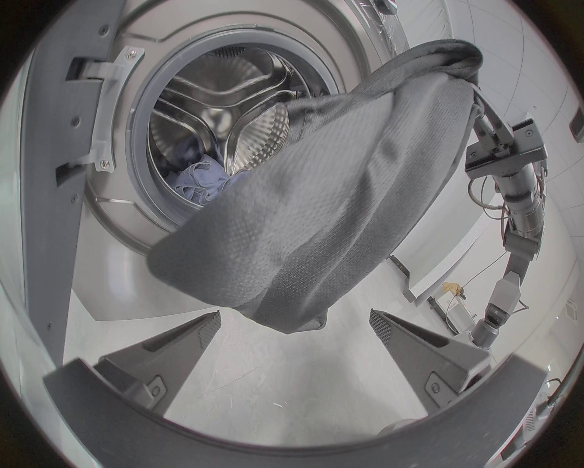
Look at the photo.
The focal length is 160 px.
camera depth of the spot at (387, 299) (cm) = 118.3
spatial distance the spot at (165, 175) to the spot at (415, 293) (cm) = 218.4
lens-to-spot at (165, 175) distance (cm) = 38.5
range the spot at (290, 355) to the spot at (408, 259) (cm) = 259.3
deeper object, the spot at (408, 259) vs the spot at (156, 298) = spot at (408, 259)
